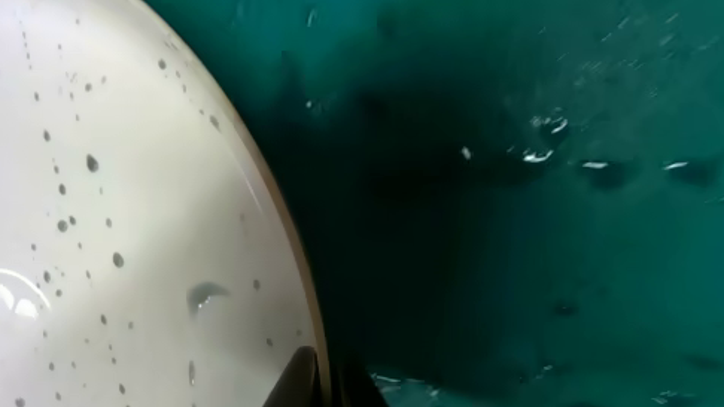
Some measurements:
the tray at 568,155 / the white plate at 46,260 distance - 11.5 cm
depth at the white plate at 46,260 - 10.7 cm
the tray at 568,155 range from camera - 9.3 cm
